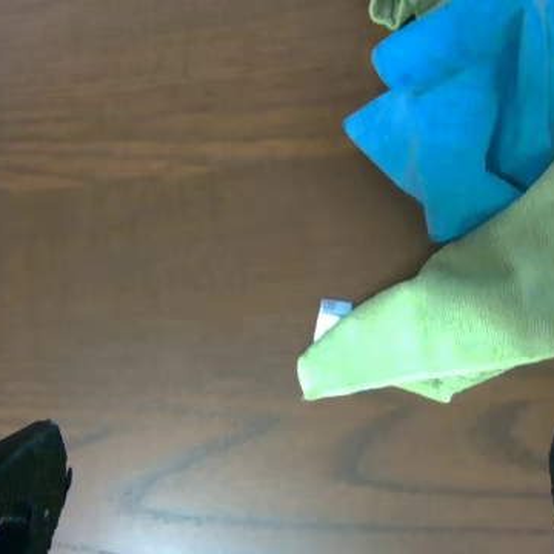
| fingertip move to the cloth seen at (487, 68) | Right by 0.116m, up by 0.060m and forward by 0.267m |
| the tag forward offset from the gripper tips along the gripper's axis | 0.225m |
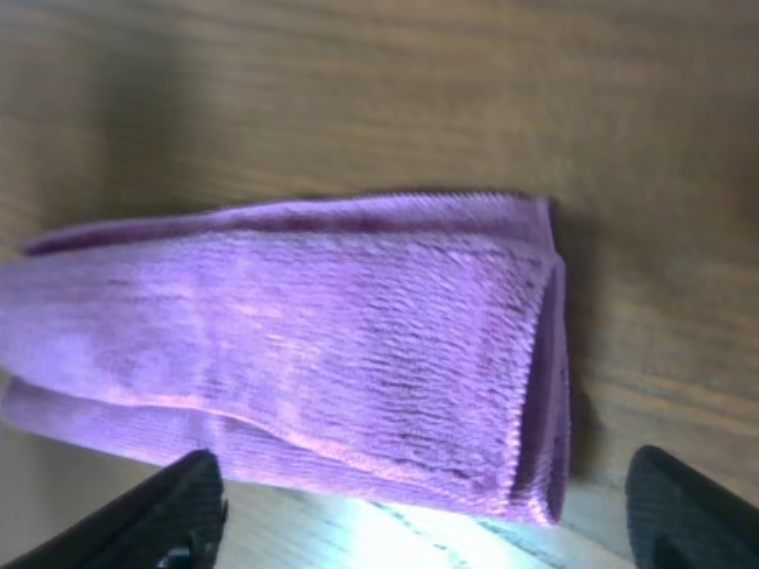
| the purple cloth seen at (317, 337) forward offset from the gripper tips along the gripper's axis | 0.104m |
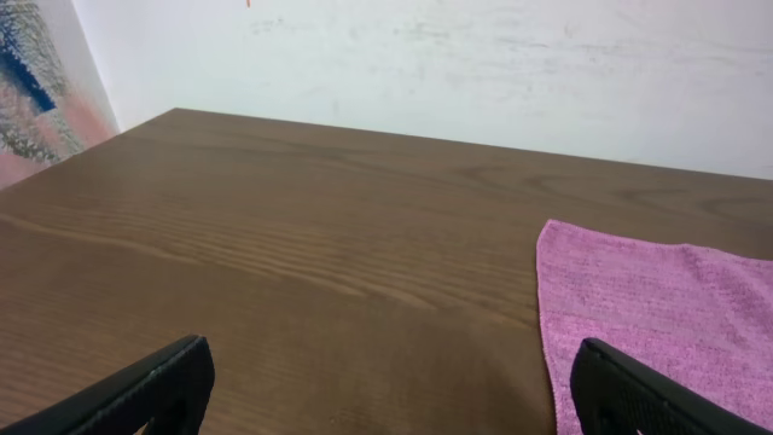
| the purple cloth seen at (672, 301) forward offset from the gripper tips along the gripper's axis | 0.201m |
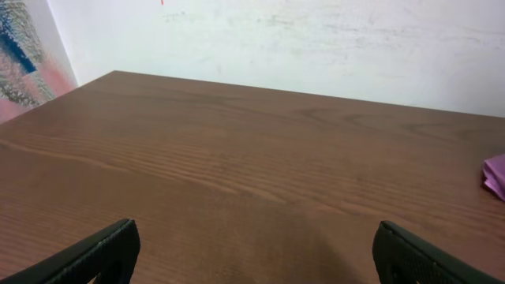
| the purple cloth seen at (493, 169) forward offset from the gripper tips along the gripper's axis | 0.237m |
